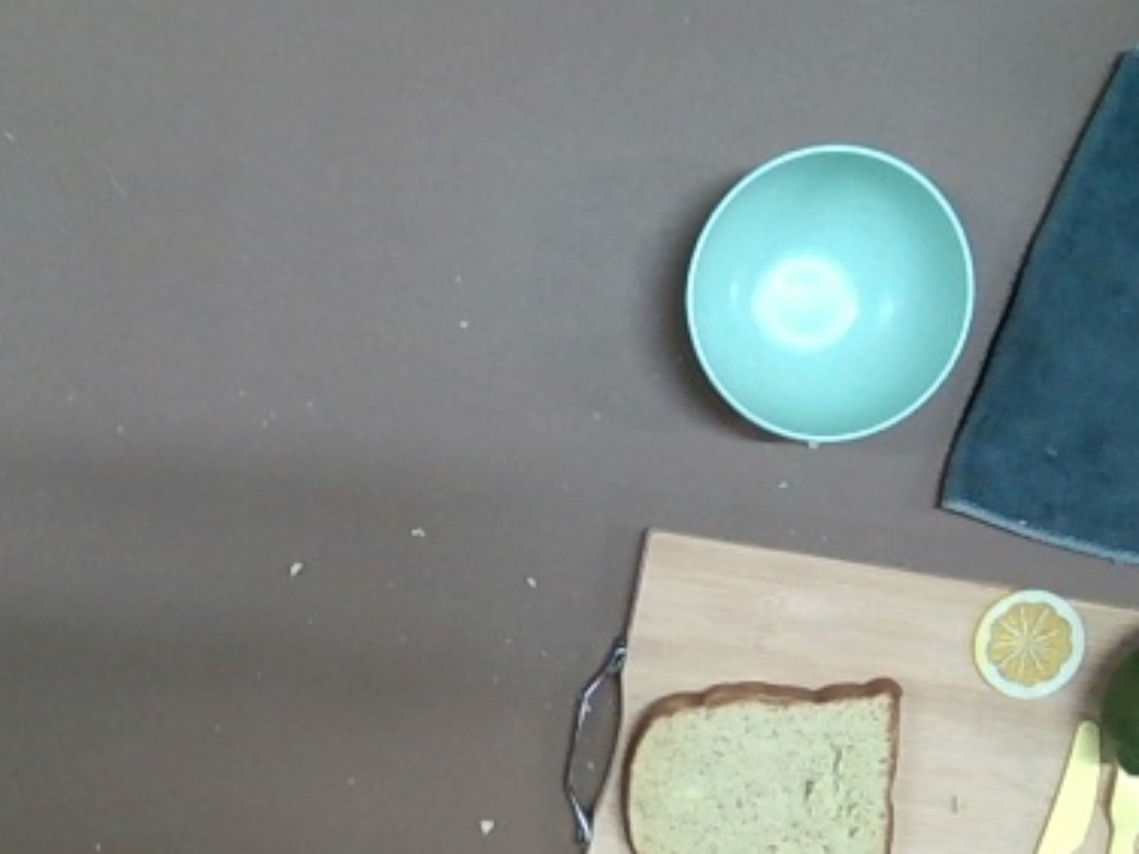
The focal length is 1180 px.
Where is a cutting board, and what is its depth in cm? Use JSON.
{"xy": [725, 613], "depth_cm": 60.3}
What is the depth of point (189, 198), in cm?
56.9
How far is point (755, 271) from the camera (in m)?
0.567
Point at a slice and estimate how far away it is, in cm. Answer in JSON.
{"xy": [758, 785], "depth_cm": 60.7}
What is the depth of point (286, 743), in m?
0.622
